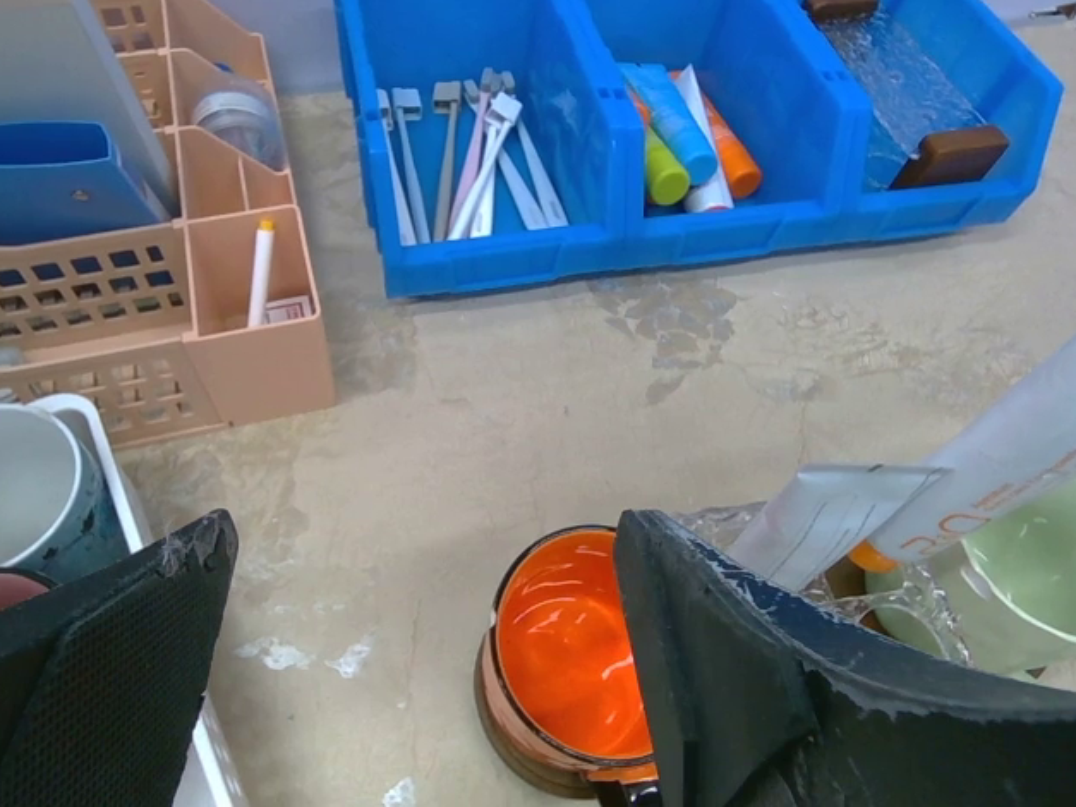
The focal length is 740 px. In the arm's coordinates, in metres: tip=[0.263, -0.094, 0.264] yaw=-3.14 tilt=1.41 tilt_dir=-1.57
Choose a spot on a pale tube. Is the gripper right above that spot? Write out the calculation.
Pale tube: at (1063, 412)
Spot straight below the gripper: (436, 735)
Offset right in the picture ~ 0.171 m
Offset up in the picture ~ 0.048 m
Picture right, in the arm's axes = (cos(yaw), sin(yaw)) = (cos(-3.14), sin(-3.14)) = (-1.000, -0.002)
Picture up, in the arm's axes = (-sin(yaw), cos(yaw)) = (0.002, -1.000)
Move = offset right * picture right + offset up * picture up = 0.171 * (-1.000, -0.002) + 0.048 * (0.002, -1.000) = (-0.171, -0.048) m
Target = tip + move = (0.263, -0.094) + (-0.171, -0.048) = (0.092, -0.142) m
Distance to move = sqrt((-0.171)**2 + (-0.048)**2) = 0.178 m
Lined up (within 0.02 m)? 0.178 >= 0.02, so no
